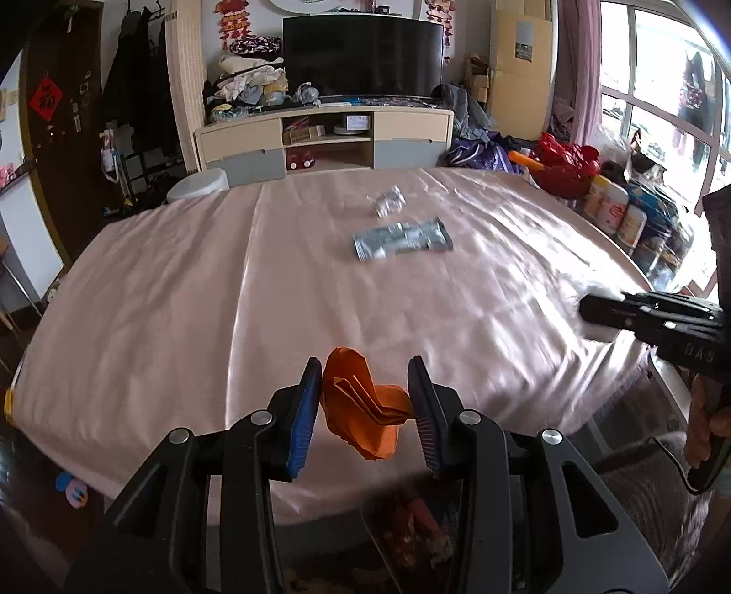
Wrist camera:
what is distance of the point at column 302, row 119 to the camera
132.4 centimetres
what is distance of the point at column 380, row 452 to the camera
10.5 centimetres
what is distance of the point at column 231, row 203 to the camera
44.7 centimetres
